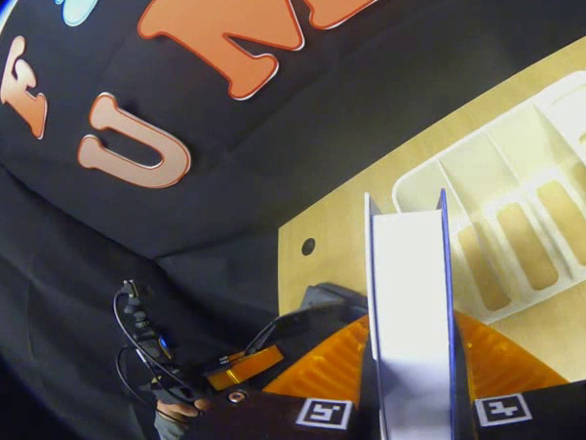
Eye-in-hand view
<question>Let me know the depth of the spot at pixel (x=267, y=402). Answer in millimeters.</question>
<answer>79mm.</answer>
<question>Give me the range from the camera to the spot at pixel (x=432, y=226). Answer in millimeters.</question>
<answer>Estimated at 126mm.</answer>
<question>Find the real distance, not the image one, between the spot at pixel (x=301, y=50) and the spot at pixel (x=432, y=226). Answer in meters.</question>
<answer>Somewhere around 0.484m.</answer>
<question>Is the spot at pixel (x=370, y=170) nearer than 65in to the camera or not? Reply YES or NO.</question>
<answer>YES.</answer>
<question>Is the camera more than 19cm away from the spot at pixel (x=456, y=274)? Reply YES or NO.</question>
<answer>YES.</answer>
